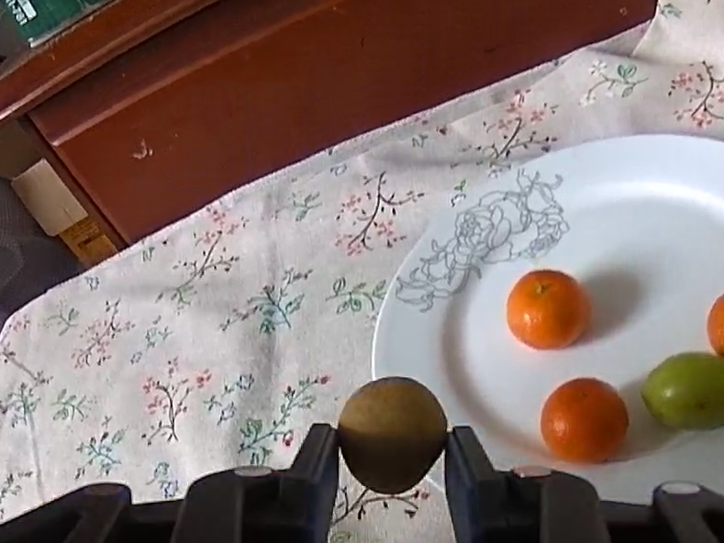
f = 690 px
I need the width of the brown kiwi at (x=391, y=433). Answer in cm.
~2.5 cm
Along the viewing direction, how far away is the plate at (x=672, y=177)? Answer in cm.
~30.3 cm
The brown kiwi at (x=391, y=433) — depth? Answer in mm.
~142 mm
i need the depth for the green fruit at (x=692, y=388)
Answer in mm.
~206 mm
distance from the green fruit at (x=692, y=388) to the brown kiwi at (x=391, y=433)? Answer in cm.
~11.8 cm
